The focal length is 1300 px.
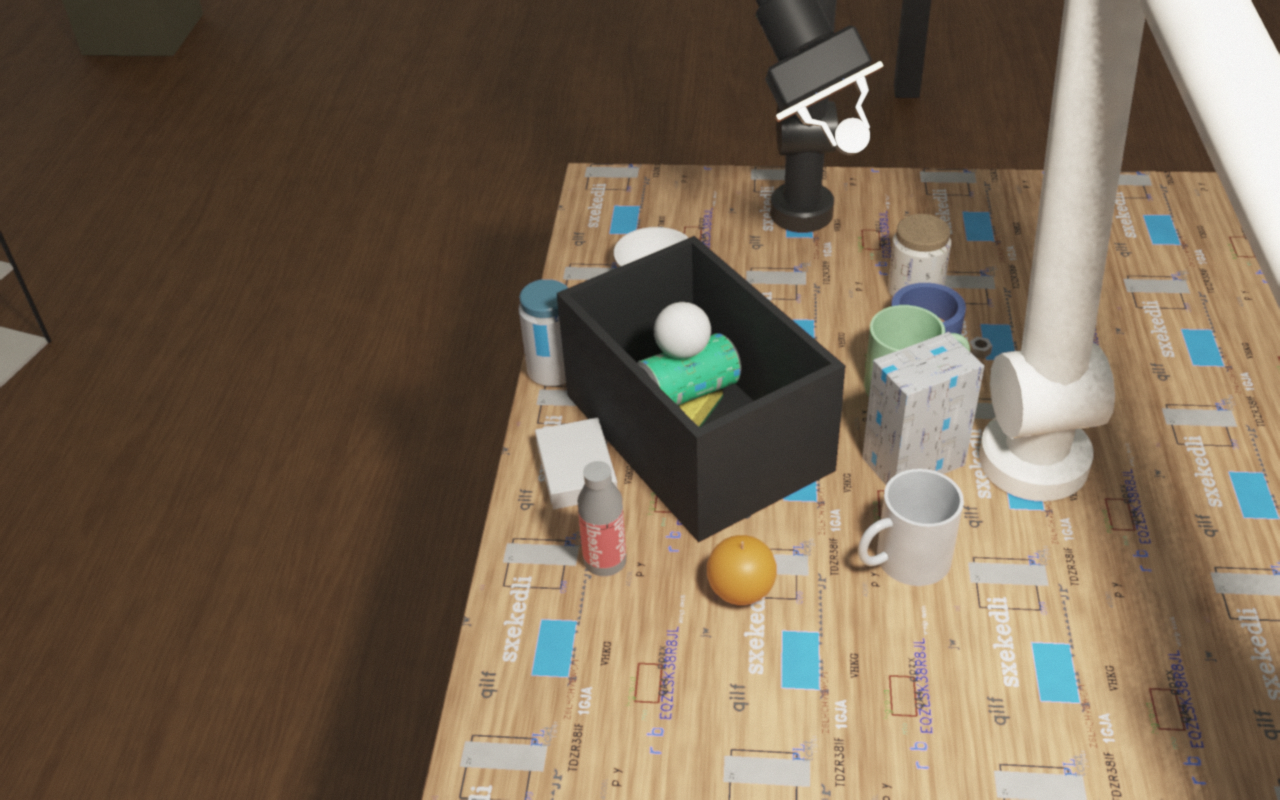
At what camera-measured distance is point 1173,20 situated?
40.45 inches

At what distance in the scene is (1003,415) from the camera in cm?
148.2

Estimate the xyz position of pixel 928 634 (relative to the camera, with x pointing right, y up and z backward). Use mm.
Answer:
(307, -249, -1377)

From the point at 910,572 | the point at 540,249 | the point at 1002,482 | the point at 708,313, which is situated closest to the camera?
the point at 910,572

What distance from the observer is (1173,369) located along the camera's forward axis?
166.2cm

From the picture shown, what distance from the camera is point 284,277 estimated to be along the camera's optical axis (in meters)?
2.91

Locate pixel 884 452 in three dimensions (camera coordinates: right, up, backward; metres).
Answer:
(0.285, -0.061, -1.509)

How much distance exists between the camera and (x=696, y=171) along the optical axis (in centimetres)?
203.8

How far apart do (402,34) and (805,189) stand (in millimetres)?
2201

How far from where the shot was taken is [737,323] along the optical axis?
159.8 cm

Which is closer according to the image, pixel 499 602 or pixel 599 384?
pixel 499 602

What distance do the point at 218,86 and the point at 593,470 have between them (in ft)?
8.58

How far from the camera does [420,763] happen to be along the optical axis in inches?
78.41

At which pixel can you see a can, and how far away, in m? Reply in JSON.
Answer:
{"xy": [696, 370], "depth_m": 1.548}

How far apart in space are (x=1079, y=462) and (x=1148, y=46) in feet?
7.92

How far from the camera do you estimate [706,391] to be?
156.9cm

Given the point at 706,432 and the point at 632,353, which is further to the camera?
the point at 632,353

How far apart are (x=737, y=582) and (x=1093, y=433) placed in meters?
0.52

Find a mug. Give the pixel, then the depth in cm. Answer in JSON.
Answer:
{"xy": [912, 541], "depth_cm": 137.8}
